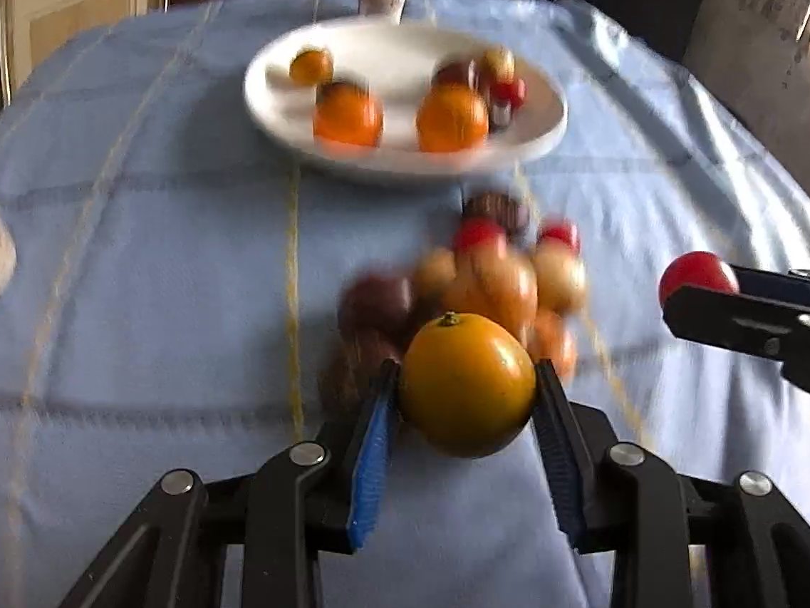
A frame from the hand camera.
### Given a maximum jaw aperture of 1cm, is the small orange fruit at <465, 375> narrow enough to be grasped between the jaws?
No

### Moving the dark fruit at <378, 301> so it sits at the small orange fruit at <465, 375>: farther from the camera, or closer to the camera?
Closer

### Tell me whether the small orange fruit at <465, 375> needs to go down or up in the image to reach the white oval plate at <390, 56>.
Up

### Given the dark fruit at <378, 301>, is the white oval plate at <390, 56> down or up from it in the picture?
Up

